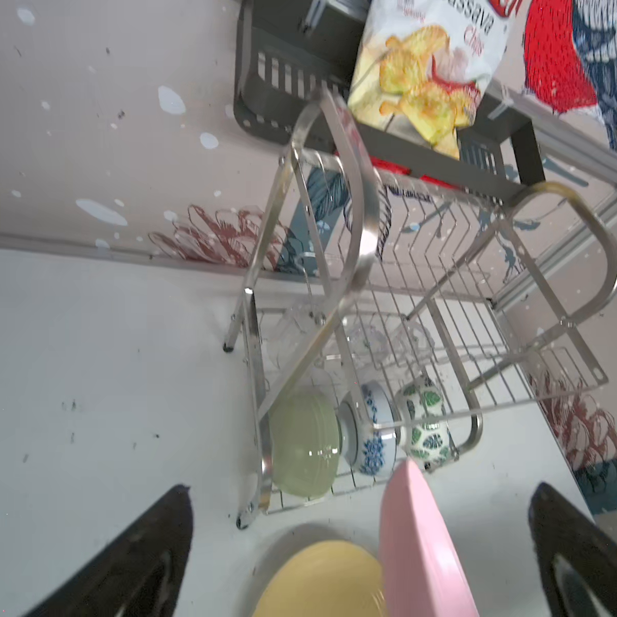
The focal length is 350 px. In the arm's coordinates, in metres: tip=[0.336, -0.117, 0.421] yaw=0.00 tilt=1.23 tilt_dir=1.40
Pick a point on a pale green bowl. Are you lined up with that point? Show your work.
Pale green bowl: at (305, 448)
Where the gripper would land if lowered vertically: (183, 601)
Error right in the image ≈ 0.071 m
Error up in the image ≈ 0.113 m
Image right, in the arm's axes = (cos(yaw), sin(yaw)) = (cos(0.00), sin(0.00)) = (1.000, 0.000)
Image up, in the arm's axes = (-sin(yaw), cos(yaw)) = (0.000, 1.000)
Move = error right · image right + error up · image up = 0.071 · (1.000, 0.000) + 0.113 · (0.000, 1.000) = (0.071, 0.113) m
New position = tip + move = (0.336, -0.117) + (0.071, 0.113) = (0.407, -0.004) m
Length of the move = √(0.071² + 0.113²) = 0.133 m
Lined up (within 0.02 m)? 0.133 ≥ 0.02, so no
